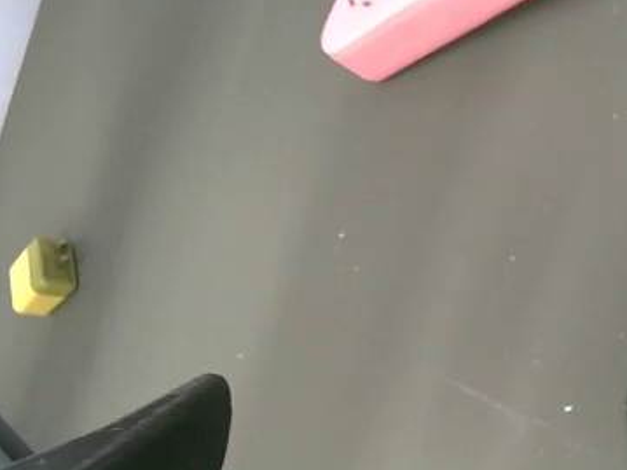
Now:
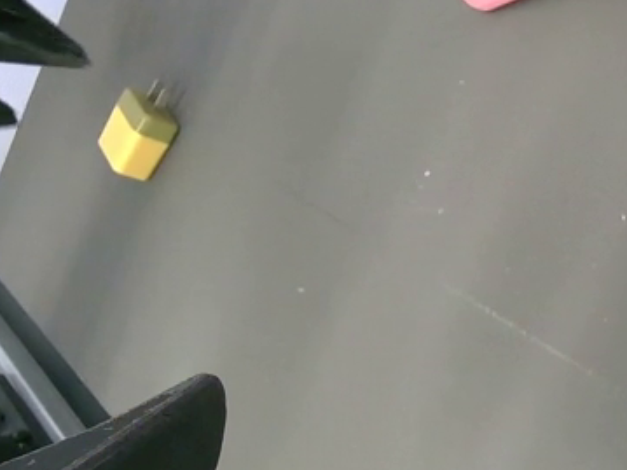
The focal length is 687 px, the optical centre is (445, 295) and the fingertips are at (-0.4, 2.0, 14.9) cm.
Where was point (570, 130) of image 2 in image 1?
[462, 182]
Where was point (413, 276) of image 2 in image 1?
[336, 332]
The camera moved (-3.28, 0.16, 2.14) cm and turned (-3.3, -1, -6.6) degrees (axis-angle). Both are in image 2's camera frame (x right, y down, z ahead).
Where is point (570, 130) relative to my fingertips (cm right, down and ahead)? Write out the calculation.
In image 1: (462, 182)
Lens distortion: small
Corrected for the turn = (462, 182) rotated by (3.3, 1, 6.6) degrees = (490, 144)
Disparity in x = 490 - 570 = -80 px
Pixels from centre = 490 - 445 = 45 px
Depth = (focal length × move right - pixels from centre × move ahead) / disparity = (687 × (-3.28) - 45 × 2.14) / (-80) = (-2253.36 - 96.3) / (-80) = -2349.66 / (-80) = 29.4 cm
Right of the camera = (x - centre x) × depth / focal length = (570 - 445) × 29.4 / 687 = 5.3 cm
Down from the camera = (y - centre y) × depth / focal length = (130 - 295) × 29.4 / 687 = -7.1 cm
Offset = (right, down, depth) - fingertips = (5.3, -7.1, 29.4) - (-0.4, 2.0, 14.9) = (5.7, -9.1, 14.5) cm
If I closed now, would that point be between the fingertips? no
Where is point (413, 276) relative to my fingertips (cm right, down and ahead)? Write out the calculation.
In image 1: (336, 332)
Lens distortion: small
Corrected for the turn = (336, 332) rotated by (3.3, 1, 6.6) degrees = (347, 280)
Disparity in x = 347 - 413 = -66 px
Pixels from centre = 347 - 445 = -98 px
Depth = (focal length × move right - pixels from centre × move ahead) / disparity = (687 × (-3.28) - (-98) × 2.14) / (-66) = (-2253.36 - (-209.72)) / (-66) = -2043.64 / (-66) = 31.0 cm
Right of the camera = (x - centre x) × depth / focal length = (413 - 445) × 31.0 / 687 = -1.4 cm
Down from the camera = (y - centre y) × depth / focal length = (276 - 295) × 31.0 / 687 = -0.9 cm
Offset = (right, down, depth) - fingertips = (-1.4, -0.9, 31.0) - (-0.4, 2.0, 14.9) = (-1.0, -2.9, 16.1) cm
If I closed now, would that point be between the fingertips? no
